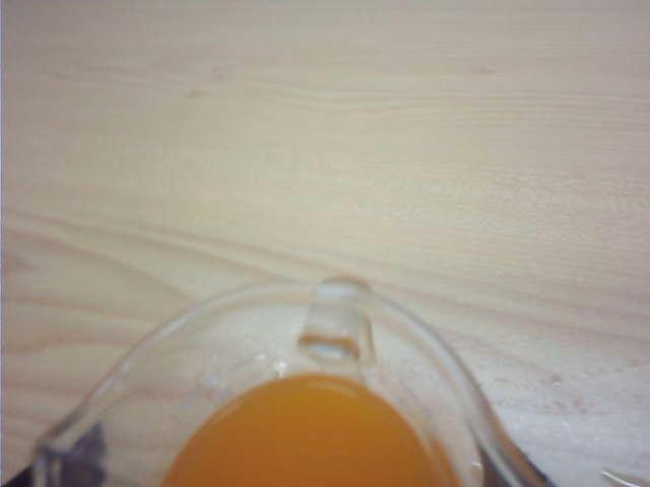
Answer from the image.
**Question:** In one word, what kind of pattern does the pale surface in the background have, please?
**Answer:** Woodgrain

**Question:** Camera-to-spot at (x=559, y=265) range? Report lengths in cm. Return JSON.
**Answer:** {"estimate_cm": 16.0}

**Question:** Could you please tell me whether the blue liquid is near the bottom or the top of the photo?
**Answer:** Near the bottom, but it's orange.

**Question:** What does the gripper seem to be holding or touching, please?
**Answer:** It seems to be holding a clear, rounded cup with liquid in it.

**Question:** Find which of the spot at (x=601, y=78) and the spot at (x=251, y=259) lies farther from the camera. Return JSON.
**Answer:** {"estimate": "spot at (x=601, y=78)"}

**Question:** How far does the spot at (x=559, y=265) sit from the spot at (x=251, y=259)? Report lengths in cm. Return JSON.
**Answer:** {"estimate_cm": 11.1}

